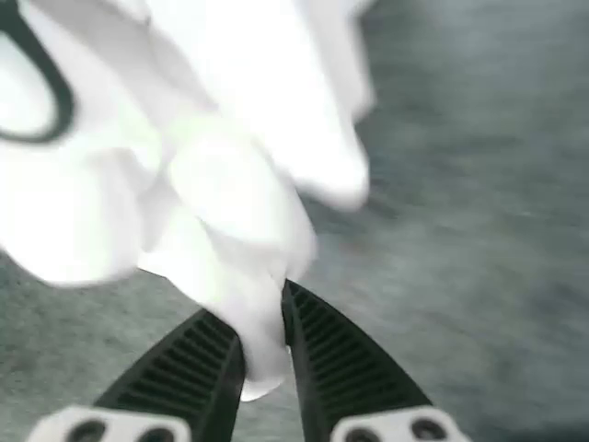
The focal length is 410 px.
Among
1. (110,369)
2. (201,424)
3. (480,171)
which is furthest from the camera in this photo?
(110,369)

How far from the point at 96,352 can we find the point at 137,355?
0.020 meters

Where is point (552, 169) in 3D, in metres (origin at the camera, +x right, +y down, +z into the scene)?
(0.091, -0.019, 0.152)

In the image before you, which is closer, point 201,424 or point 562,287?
point 201,424

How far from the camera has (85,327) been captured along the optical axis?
0.652 ft

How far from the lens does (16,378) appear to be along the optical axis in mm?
217

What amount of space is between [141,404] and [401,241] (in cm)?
11.8

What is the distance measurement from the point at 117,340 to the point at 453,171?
0.561 ft

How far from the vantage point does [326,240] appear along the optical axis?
17.0 cm

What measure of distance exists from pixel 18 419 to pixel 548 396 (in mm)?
288

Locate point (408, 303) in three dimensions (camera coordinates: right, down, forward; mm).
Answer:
(47, 37, 185)

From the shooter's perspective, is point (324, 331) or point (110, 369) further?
point (110, 369)

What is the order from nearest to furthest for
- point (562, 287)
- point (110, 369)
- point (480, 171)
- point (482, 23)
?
point (482, 23), point (480, 171), point (562, 287), point (110, 369)

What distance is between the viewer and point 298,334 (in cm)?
10.5

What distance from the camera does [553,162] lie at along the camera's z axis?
0.150 m

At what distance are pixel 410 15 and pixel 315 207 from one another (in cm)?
7.3

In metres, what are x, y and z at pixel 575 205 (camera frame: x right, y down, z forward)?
(0.104, -0.006, 0.159)

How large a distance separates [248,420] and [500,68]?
0.206m

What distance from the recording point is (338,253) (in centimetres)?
17.3

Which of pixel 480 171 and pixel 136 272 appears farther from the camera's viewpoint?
pixel 136 272

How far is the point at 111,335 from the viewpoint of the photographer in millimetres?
201

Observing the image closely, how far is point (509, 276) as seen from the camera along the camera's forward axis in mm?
176

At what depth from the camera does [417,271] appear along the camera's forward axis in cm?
17.6
